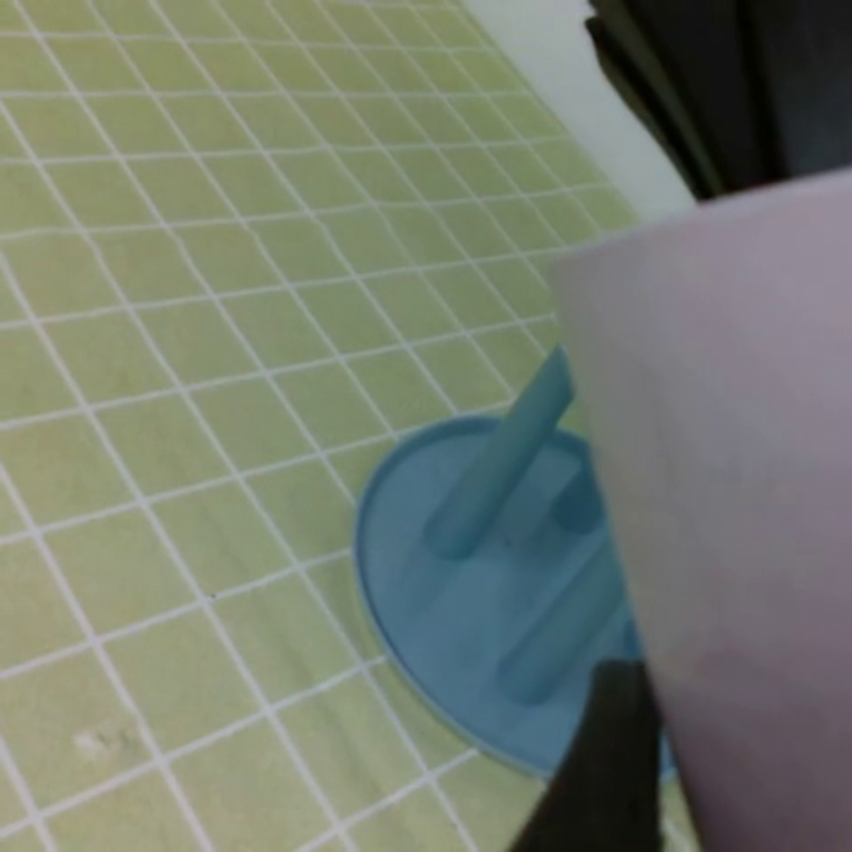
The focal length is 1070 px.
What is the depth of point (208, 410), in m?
0.457
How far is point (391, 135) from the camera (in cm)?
66.3
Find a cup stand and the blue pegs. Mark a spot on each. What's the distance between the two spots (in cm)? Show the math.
Cup stand: at (446, 606), depth ≈ 44.0 cm
Blue pegs: at (506, 446), depth ≈ 41.3 cm
Offset across the image ≈ 7.1 cm
Depth offset = 44.0 - 41.3 = 2.7 cm
Total distance = √(offset across the image² + depth offset²) = √(7.1² + 2.7²) = 7.6 cm
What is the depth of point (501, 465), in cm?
41.9
